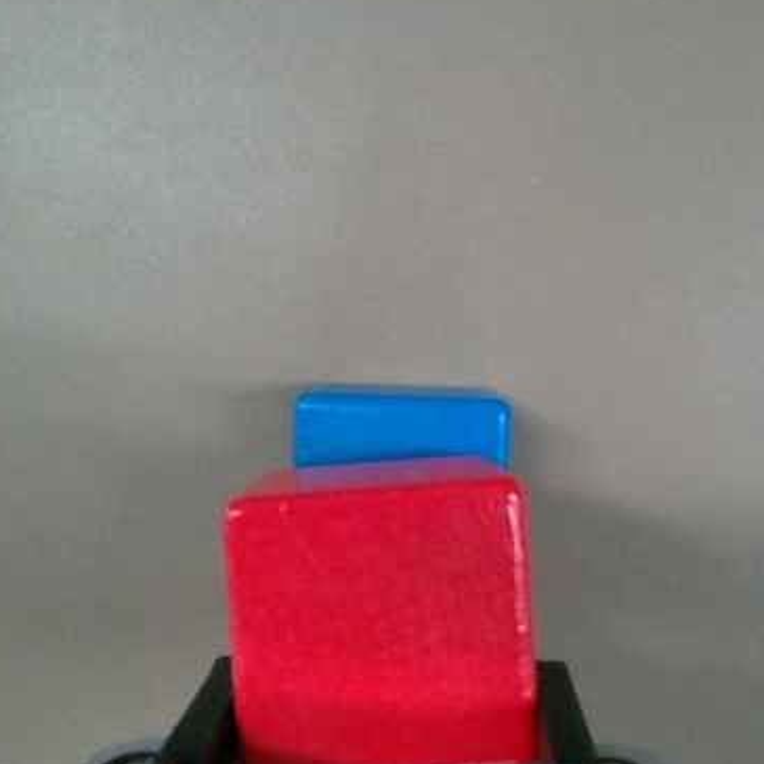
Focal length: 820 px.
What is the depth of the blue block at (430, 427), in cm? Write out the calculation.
Actual size ≈ 4.8 cm
Edges: (294, 427), (508, 427)
Size in pixels = 508 - 294 = 214 px
Depth = focal length · actual size / size in pixels = 820 · 4.8 / 214 = 18.4 cm
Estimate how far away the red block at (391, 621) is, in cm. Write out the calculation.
Actual size ≈ 4.8 cm
Edges: (232, 632), (529, 612)
Size in pixels = √((529 - 232)² + (632 - 612)²) = 298 px
Depth = focal length · actual size / size in pixels = 820 · 4.8 / 298 = 13.2 cm
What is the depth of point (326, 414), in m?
0.182
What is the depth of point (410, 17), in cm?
22.2
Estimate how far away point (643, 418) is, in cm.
23.3
